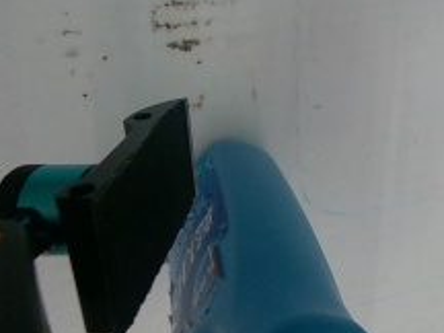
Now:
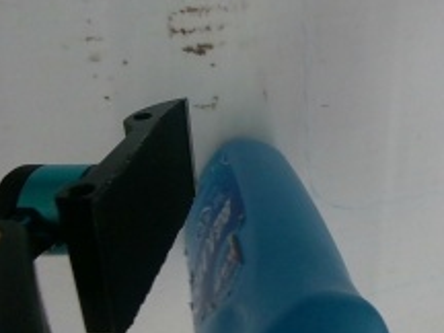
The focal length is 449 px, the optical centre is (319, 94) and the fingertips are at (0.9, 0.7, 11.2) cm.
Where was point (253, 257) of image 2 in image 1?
[234, 272]
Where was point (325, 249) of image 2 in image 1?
[313, 264]
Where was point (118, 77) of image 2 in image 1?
[97, 73]
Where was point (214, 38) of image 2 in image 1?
[201, 33]
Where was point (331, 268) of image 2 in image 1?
[319, 285]
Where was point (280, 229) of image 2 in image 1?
[266, 240]
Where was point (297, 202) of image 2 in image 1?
[285, 210]
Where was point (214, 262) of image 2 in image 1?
[194, 274]
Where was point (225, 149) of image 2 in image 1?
[210, 151]
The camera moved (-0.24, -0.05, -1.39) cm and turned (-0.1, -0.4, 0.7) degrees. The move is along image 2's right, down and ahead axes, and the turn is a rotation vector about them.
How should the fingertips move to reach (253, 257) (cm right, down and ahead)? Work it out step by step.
Same point in image 1: (234, 272)
Lens distortion: small
Corrected for the turn = (234, 272) rotated by (0.1, 0.4, -0.7) degrees = (239, 272)
Shift in y = 272 - 257 = 15 px
Pixels from centre = 272 - 94 = 178 px
Depth = (focal length * move down - pixels from centre * move ahead) / shift = (449 * (-0.05) - 178 * (-1.39)) / 15 = (-22.45 - (-247.42)) / 15 = 224.97 / 15 = 15.0 cm
Right of the camera = (x - centre x) * depth / focal length = (253 - 319) * 15.0 / 449 = -2.2 cm
Down from the camera = (y - centre y) * depth / focal length = (257 - 94) * 15.0 / 449 = 5.4 cm
From the fingertips = (right, down, depth) - fingertips = (-2.2, 5.4, 15.0) - (0.9, 0.7, 11.2) = (-3.1, 4.7, 3.8) cm
Would closing now pinch that exact spot? no
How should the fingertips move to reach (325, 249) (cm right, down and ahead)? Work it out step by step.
Same point in image 1: (313, 264)
Lens distortion: small
Corrected for the turn = (313, 264) rotated by (0.1, 0.4, -0.7) degrees = (318, 263)
Shift in y = 263 - 249 = 14 px
Pixels from centre = 263 - 94 = 169 px
Depth = (focal length * move down - pixels from centre * move ahead) / shift = (449 * (-0.05) - 169 * (-1.39)) / 14 = (-22.45 - (-234.91)) / 14 = 212.46 / 14 = 15.2 cm
Right of the camera = (x - centre x) * depth / focal length = (325 - 319) * 15.2 / 449 = 0.2 cm
Down from the camera = (y - centre y) * depth / focal length = (249 - 94) * 15.2 / 449 = 5.2 cm
From the fingertips = (right, down, depth) - fingertips = (0.2, 5.2, 15.2) - (0.9, 0.7, 11.2) = (-0.7, 4.5, 4.0) cm
Would closing now pinch that exact spot? no
